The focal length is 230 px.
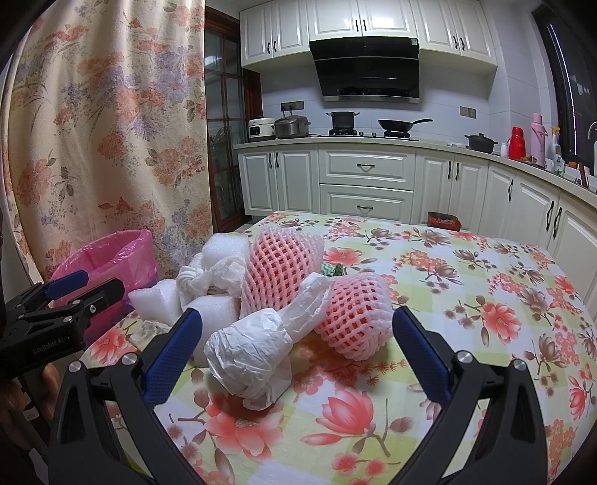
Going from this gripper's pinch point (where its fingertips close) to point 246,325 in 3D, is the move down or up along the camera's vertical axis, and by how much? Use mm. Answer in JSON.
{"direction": "down", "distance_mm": 30}

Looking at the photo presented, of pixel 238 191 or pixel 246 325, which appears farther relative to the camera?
pixel 238 191

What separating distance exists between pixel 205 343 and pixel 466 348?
0.929ft

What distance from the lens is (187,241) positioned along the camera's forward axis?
0.68 metres

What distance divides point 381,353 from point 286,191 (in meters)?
1.80

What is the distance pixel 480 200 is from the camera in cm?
127.4

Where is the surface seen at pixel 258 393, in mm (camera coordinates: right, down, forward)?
(-32, 123, 162)

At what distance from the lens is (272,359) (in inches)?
6.49

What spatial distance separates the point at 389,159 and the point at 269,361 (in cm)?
162.9

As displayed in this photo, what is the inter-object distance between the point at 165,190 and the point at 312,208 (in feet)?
4.65

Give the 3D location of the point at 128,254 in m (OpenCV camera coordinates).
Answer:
(-0.259, 0.014, 0.284)

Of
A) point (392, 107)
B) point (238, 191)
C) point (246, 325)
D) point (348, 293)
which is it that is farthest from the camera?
point (238, 191)

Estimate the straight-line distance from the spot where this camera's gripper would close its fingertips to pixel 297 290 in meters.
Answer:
0.10

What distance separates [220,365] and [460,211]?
1.79m

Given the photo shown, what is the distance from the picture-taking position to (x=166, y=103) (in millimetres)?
489

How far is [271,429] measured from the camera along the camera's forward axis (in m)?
0.15

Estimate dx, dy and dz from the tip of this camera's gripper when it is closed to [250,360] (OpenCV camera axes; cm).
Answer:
(-3.7, 5.2, 2.9)

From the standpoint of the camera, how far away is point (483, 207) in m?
1.27

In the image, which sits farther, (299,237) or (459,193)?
(459,193)

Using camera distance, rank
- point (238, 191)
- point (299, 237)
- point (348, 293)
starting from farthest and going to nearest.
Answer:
point (238, 191)
point (299, 237)
point (348, 293)

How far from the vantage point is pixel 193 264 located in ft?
1.04

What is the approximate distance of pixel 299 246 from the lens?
253mm

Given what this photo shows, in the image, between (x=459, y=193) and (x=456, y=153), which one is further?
(x=459, y=193)

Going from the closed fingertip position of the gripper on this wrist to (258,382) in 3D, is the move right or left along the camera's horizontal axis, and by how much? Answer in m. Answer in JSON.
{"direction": "left", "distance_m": 0.032}

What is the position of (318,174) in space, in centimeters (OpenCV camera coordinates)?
(16.5, -55.7, 173.2)

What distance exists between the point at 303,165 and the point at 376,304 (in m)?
1.71

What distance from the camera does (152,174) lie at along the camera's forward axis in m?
0.52
